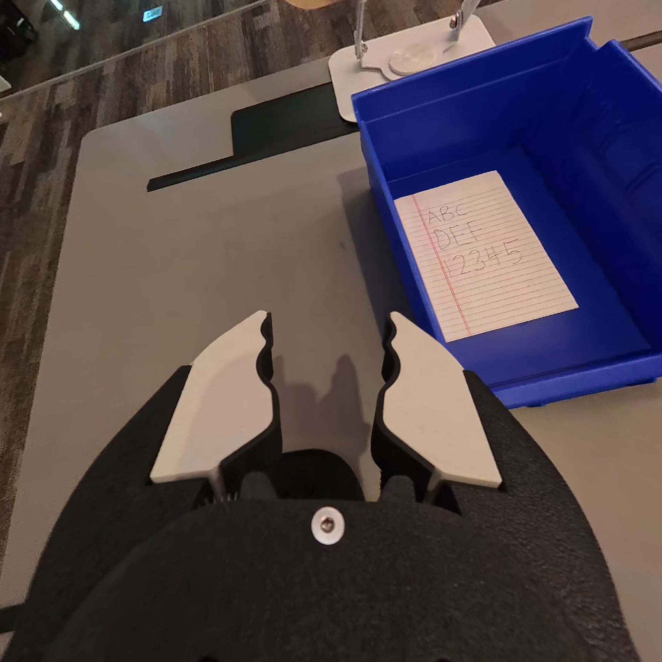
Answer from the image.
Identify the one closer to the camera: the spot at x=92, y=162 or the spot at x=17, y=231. The spot at x=92, y=162
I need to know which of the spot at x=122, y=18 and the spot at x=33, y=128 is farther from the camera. The spot at x=122, y=18
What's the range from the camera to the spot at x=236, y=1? 198 centimeters
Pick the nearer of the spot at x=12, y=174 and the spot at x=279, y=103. The spot at x=279, y=103
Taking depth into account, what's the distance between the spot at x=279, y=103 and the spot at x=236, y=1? 259 centimeters
